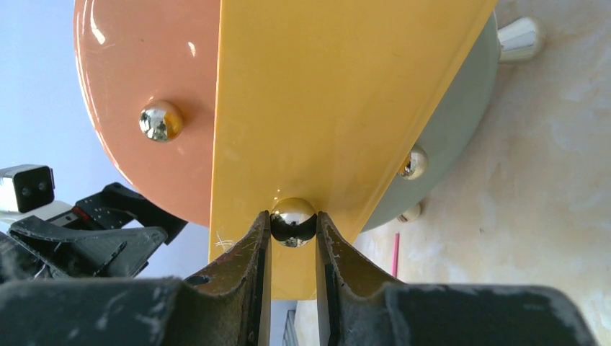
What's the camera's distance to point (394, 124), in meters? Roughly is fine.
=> 0.12 m.
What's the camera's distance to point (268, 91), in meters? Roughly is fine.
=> 0.10 m.
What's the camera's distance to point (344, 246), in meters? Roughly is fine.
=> 0.10 m.
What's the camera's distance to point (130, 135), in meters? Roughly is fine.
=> 0.21 m.
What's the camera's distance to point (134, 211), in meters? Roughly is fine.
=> 0.36 m.
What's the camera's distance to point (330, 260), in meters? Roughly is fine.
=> 0.09 m.
